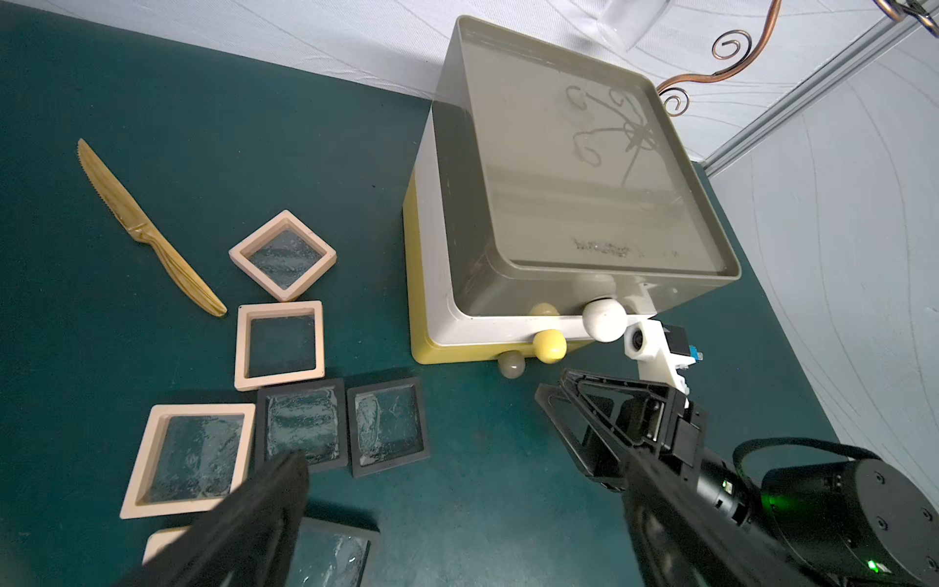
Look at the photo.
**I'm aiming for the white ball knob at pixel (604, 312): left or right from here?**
right

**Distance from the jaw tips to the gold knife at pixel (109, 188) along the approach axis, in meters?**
0.252 m

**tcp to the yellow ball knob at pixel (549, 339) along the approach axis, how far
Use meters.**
0.172 m

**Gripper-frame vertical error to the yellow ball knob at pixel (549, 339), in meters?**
down: 0.078 m

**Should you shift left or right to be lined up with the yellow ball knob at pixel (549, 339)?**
right

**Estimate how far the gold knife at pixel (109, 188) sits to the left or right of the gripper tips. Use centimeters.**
left: 33.6 cm

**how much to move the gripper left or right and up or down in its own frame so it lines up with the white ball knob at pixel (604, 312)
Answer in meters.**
right: 0.095 m / down: 0.029 m

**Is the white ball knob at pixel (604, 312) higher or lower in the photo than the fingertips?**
higher

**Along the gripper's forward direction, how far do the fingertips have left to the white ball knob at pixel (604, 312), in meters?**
0.131 m

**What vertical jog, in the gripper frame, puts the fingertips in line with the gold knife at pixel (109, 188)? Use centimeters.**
up: 2.6 cm

